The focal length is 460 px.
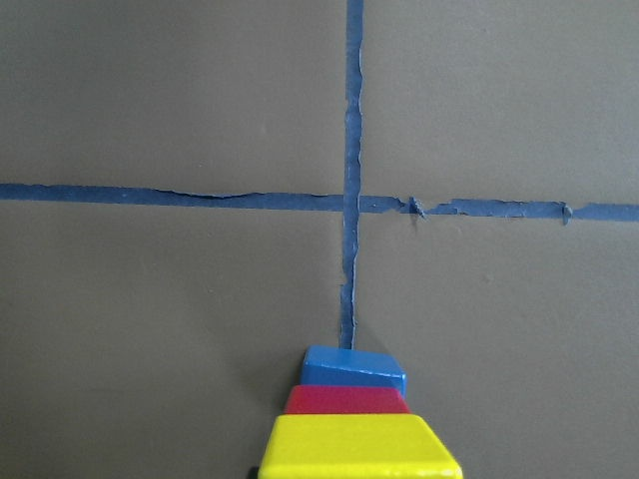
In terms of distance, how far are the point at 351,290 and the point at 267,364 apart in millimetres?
66

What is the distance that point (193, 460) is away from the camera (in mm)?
270

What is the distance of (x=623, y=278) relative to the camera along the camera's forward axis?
0.895 feet

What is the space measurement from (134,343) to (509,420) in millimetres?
224

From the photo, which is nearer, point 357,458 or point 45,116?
point 357,458

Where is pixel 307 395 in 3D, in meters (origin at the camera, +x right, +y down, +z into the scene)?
(-0.005, 0.067, 0.200)

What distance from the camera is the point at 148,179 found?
0.279 m

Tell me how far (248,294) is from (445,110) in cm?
16.2

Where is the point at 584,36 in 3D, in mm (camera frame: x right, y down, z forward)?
(161, -125, 280)

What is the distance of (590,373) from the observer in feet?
0.886

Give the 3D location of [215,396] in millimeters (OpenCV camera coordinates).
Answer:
(-61, 91, 272)

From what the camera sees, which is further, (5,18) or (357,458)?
(5,18)

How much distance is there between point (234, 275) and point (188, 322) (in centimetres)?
3.9

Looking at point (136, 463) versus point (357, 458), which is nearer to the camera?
point (357, 458)

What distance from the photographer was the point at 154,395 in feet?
0.893

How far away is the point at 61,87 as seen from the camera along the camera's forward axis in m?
0.282

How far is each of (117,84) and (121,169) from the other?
0.172 feet

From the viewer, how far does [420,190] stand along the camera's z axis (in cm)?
27.7

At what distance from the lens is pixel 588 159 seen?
0.276m

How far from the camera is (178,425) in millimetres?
271

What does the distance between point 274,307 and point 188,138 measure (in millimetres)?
115
